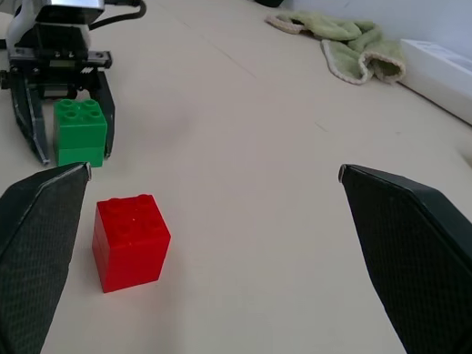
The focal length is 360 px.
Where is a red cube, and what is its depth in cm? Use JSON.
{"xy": [130, 242], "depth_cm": 17.0}
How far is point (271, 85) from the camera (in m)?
0.473
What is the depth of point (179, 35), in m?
0.541
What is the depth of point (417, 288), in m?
0.067
